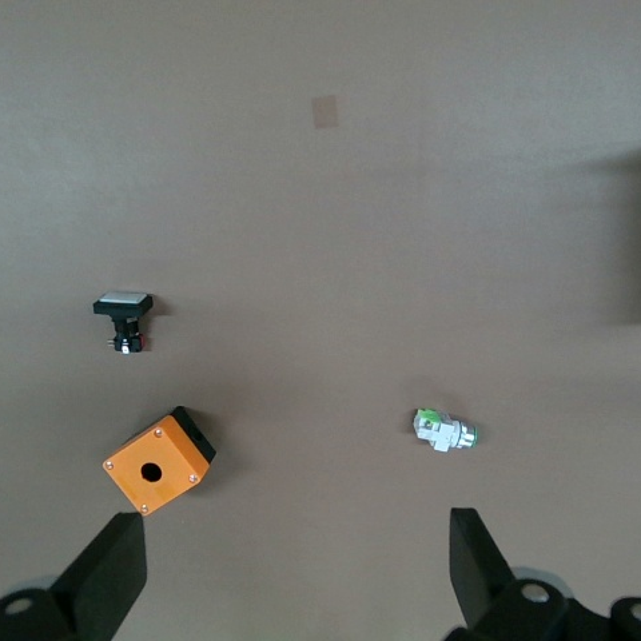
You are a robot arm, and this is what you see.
the orange box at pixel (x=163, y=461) range from camera: 521 mm.
left or right from the gripper to the orange box: Left.
